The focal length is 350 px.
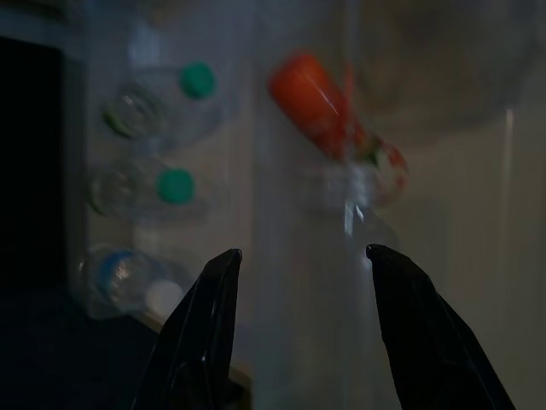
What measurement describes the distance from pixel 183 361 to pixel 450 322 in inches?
2.21

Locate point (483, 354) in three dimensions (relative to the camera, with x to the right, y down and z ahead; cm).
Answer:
(4.1, 3.0, 6.8)

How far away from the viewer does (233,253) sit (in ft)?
0.34

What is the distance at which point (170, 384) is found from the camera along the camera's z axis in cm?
6.3

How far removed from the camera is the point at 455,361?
0.216 ft

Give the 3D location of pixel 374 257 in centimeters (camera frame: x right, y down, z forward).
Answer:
(2.9, 1.7, 10.1)

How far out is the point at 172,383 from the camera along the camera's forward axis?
0.06 meters

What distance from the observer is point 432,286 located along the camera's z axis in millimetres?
83

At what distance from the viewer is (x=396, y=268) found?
0.09 m

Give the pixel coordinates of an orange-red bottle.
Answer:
(328,120)

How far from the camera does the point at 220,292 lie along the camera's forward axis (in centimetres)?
8.3

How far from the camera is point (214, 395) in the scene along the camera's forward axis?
0.07 m
